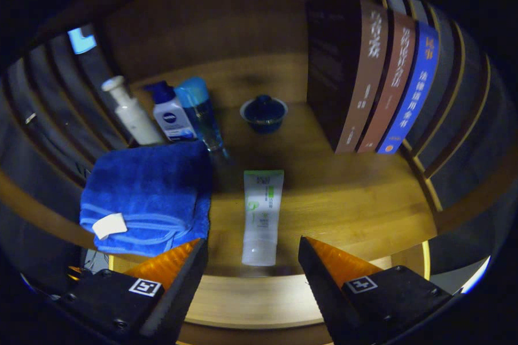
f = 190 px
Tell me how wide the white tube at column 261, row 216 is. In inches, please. Around 1.6 inches, I'd say.
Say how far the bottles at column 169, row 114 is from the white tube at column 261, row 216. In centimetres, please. Straight line: 22.0 centimetres.
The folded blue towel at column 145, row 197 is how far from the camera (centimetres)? About 18.8 centimetres.
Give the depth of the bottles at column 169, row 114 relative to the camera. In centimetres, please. Roughly 26.2 centimetres.
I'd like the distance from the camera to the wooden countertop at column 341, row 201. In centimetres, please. Looks like 22.6 centimetres.
